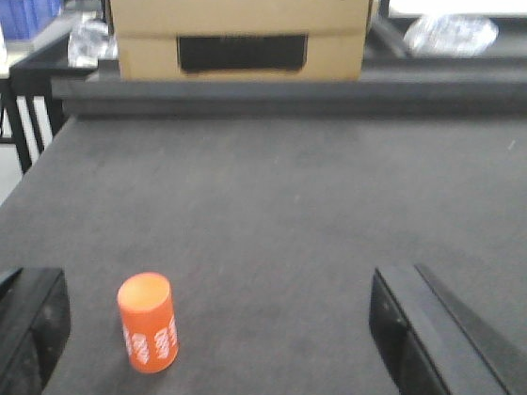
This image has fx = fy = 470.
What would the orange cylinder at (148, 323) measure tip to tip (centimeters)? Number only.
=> 9.0
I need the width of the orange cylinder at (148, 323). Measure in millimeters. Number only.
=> 45
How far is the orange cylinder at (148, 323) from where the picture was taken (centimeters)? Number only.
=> 39.5
